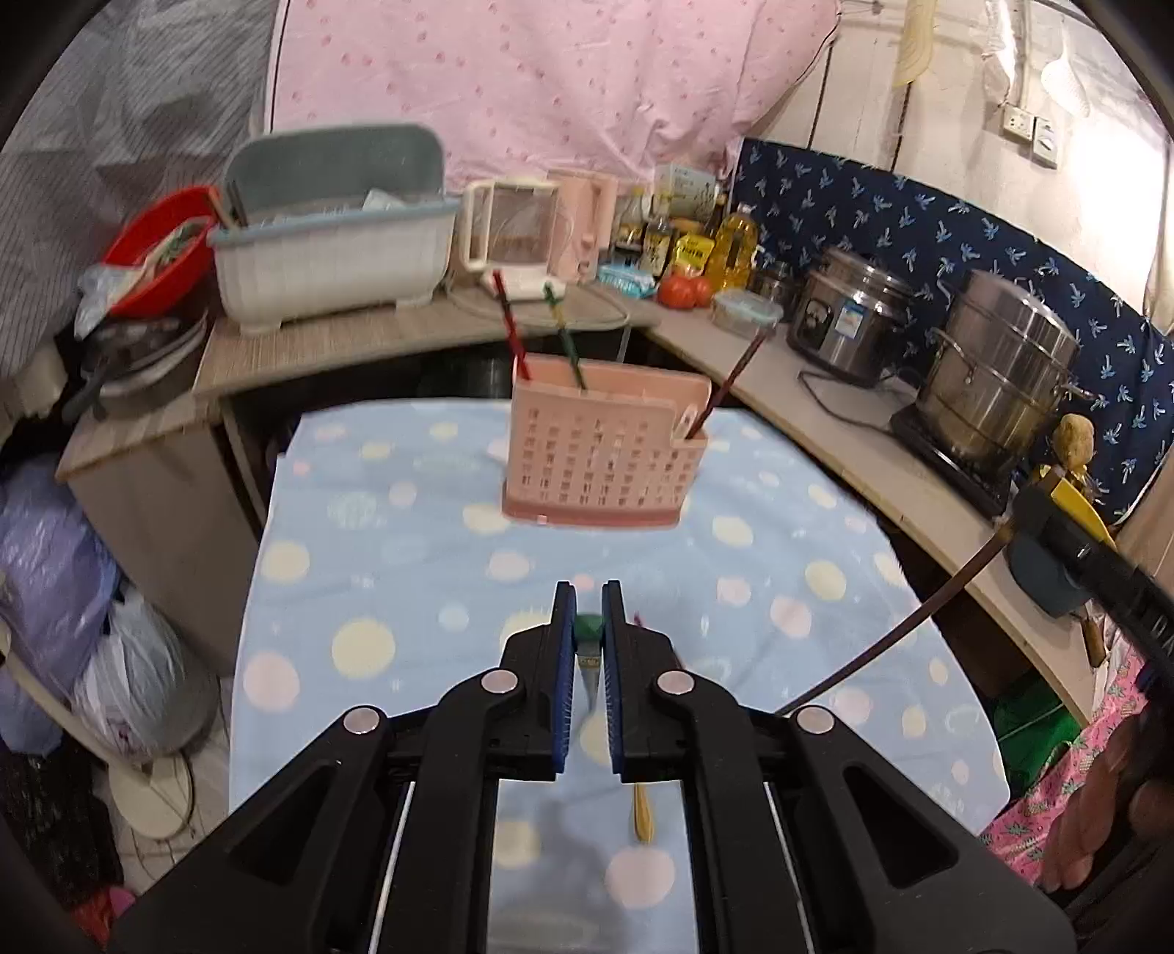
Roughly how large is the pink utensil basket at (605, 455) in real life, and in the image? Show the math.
Real span ≈ 18.2 cm
Edges: (510, 435), (702, 455)
Span in the image = sqrt((702 - 510)^2 + (455 - 435)^2) = 193 px
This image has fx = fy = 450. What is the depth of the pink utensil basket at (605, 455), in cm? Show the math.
Depth = focal length * real span / span in the image = 450 * 18.2 / 193 = 42.4 cm
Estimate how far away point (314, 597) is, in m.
0.321
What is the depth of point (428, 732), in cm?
6.2
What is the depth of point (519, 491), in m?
0.427
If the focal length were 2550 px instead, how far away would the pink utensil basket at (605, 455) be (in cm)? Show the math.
Depth = focal length * real span / span in the image = 2550 * 18.2 / 193 = 240.5 cm
